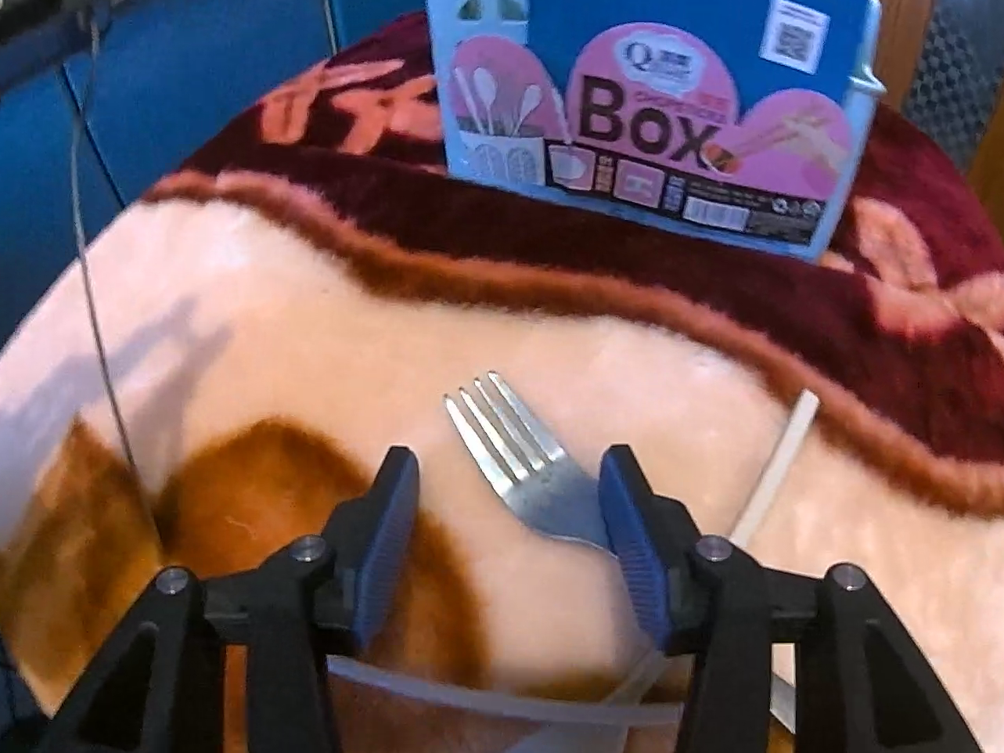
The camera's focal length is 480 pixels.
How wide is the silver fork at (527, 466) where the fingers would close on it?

0.022 m

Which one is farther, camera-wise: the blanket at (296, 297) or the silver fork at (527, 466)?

the blanket

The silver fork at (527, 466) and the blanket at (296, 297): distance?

0.108 m

